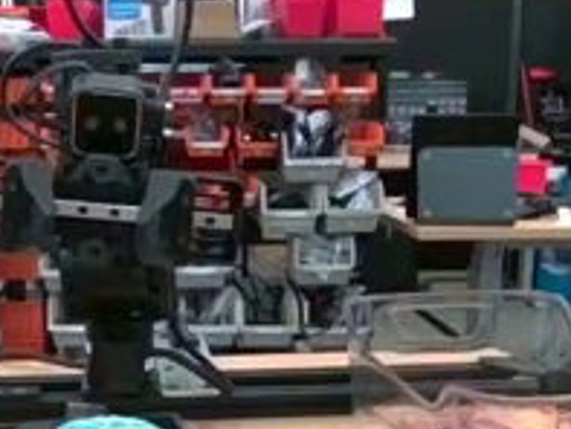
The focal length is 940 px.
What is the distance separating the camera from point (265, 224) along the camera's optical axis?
94.98 inches

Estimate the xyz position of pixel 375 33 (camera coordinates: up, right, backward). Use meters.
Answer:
(0.451, 0.214, -2.472)

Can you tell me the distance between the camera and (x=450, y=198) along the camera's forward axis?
2400 mm

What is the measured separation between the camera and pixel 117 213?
582 millimetres

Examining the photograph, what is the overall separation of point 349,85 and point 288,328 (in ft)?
2.092

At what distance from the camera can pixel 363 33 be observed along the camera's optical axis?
2471 millimetres

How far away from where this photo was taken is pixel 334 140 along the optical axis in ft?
7.920

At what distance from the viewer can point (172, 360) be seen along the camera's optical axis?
0.800 m

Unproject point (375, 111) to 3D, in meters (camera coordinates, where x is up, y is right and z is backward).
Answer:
(0.258, 0.218, -2.496)

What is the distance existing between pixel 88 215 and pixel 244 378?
0.288 meters

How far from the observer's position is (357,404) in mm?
725

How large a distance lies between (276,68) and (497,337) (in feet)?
5.513

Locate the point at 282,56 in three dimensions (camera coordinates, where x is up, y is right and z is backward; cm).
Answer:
(39.1, -1.8, -241.3)

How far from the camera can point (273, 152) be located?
2.396 m

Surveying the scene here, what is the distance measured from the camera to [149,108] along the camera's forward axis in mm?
618
